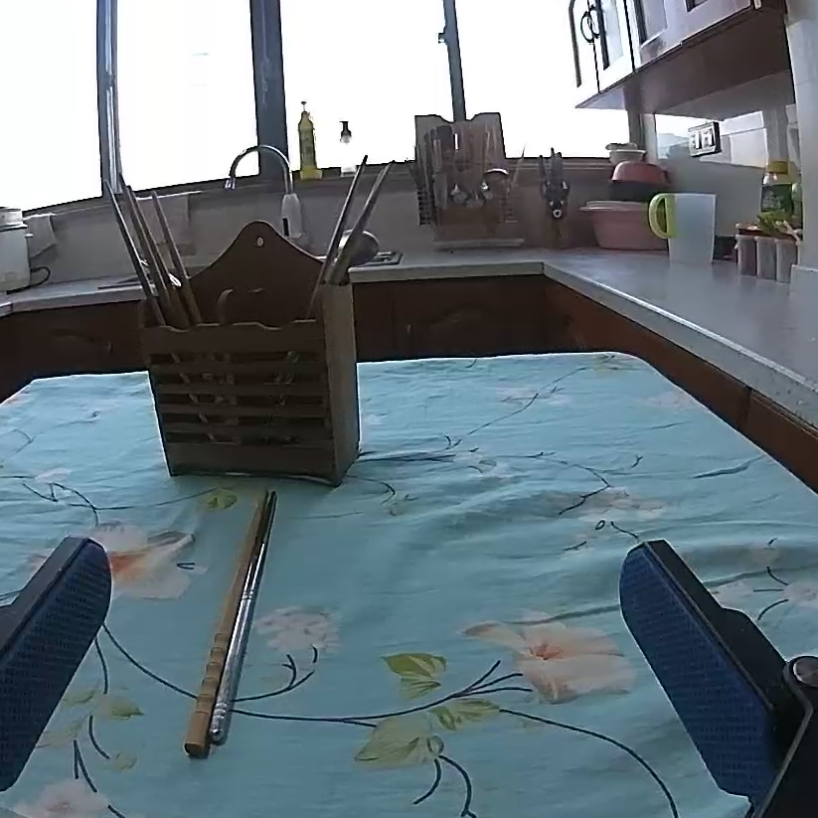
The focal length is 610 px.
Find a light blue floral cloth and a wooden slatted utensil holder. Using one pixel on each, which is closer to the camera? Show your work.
Light blue floral cloth: at (456, 769), depth ~ 17.7 cm
Wooden slatted utensil holder: at (257, 388), depth ~ 42.2 cm
Depths: 17.7 < 42.2
Closer: light blue floral cloth
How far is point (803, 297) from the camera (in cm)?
73.1
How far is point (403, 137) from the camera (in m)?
2.01
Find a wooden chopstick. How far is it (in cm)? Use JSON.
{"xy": [197, 742], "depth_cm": 19.0}
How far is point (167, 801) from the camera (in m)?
0.16
